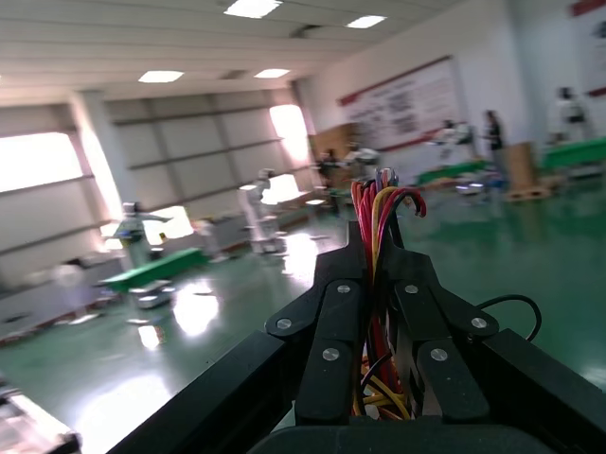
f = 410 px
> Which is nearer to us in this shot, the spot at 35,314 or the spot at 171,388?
the spot at 171,388
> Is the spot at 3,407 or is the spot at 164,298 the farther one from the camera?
the spot at 164,298
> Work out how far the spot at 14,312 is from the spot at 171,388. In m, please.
4.16 metres
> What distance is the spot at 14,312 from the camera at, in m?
6.01 metres
